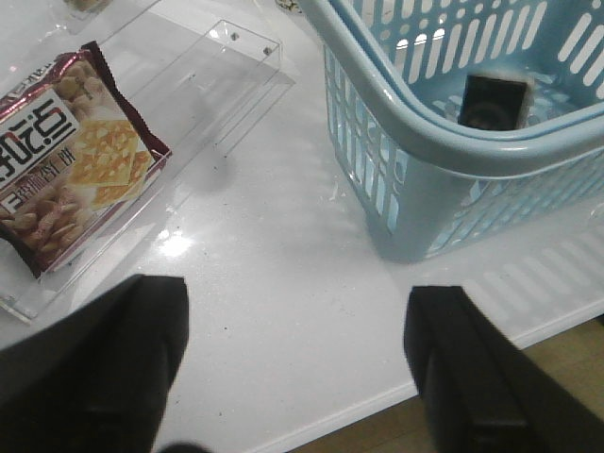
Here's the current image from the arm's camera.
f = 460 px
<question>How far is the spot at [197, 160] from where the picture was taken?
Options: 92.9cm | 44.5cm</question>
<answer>44.5cm</answer>
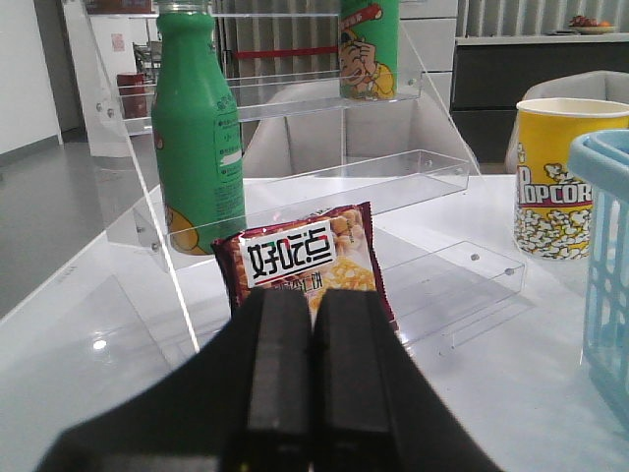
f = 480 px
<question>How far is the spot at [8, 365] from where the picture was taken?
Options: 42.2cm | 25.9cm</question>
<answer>42.2cm</answer>
